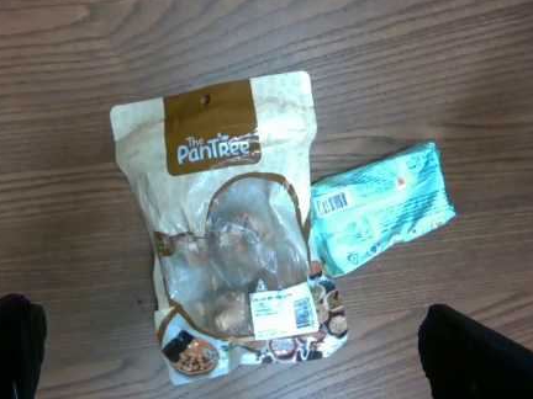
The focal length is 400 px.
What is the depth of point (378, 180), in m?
0.319
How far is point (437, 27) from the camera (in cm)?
33.9
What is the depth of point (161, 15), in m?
0.314
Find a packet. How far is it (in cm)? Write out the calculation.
Pixel: (212, 142)
Edge pixels: (207, 87), (258, 362)
Size in the image = sqrt((258 - 207)^2 + (362 - 87)^2) = 280 px
True size ≈ 21.4 cm
Distance = focal length * true size / size in the image = 400 * 21.4 / 280 = 30.6 cm
